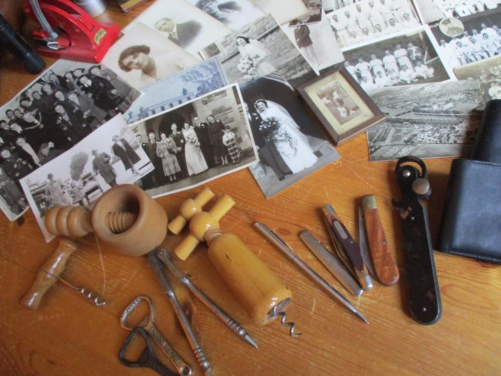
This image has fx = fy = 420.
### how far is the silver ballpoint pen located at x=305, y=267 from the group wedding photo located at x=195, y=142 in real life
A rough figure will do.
165 millimeters.

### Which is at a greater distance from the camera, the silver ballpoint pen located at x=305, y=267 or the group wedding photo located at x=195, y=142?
The group wedding photo.

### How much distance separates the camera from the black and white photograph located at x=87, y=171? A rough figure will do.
419 millimeters.

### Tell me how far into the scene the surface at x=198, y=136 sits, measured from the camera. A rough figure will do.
422 millimeters.

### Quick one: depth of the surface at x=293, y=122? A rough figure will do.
418 millimeters.

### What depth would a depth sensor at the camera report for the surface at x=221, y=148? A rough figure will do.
416 millimeters.

